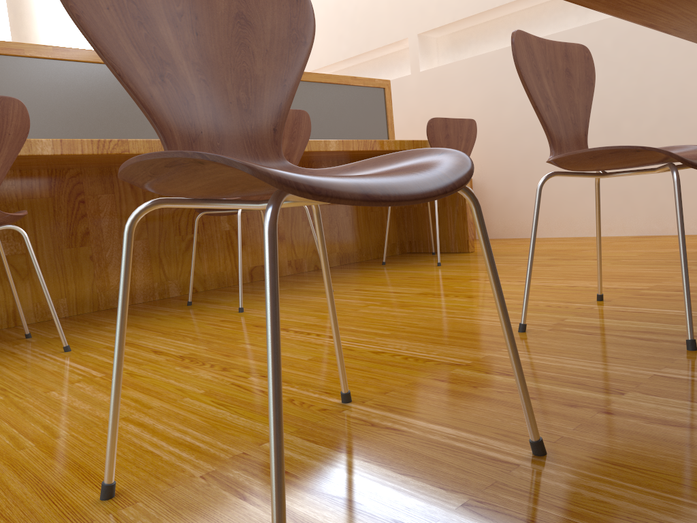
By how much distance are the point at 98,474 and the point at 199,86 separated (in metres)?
0.54

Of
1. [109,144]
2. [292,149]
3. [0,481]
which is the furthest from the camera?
[292,149]

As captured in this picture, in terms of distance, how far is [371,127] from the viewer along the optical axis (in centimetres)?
345

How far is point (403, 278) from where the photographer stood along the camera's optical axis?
249 centimetres

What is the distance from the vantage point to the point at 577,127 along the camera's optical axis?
59.3 inches

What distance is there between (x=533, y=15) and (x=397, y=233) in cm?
170

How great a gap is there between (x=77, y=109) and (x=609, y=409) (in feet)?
7.24

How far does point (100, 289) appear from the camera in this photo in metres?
2.37

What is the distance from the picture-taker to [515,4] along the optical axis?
379 cm

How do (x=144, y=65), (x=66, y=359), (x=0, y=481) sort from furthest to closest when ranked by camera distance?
(x=66, y=359) > (x=0, y=481) > (x=144, y=65)

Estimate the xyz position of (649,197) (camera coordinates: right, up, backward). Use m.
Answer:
(1.64, 0.35, -3.29)

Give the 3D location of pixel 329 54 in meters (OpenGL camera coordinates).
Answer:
(-0.16, 1.71, -4.97)

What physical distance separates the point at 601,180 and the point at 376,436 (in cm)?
305

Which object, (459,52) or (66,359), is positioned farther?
(459,52)

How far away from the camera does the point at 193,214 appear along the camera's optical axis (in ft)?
8.68

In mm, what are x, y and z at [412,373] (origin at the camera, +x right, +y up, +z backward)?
(123, -215, -1157)

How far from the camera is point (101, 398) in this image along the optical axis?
1180 mm

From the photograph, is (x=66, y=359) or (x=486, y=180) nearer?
(x=66, y=359)

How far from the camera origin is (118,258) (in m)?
2.42

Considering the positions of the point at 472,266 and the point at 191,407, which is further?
the point at 472,266

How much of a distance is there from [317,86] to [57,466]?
8.62ft

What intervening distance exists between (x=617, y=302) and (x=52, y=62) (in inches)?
84.4

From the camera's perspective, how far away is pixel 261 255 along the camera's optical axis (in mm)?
2892
